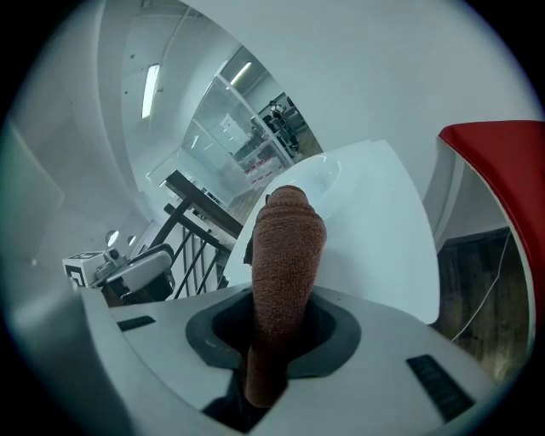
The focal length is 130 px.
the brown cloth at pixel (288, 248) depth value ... 0.07 m
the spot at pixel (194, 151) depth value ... 3.11 m
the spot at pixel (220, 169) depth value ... 3.45 m
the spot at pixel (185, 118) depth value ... 2.22 m
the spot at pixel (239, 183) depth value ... 3.73 m
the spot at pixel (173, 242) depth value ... 1.90 m
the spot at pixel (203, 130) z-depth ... 2.49 m
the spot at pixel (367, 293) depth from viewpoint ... 0.07 m
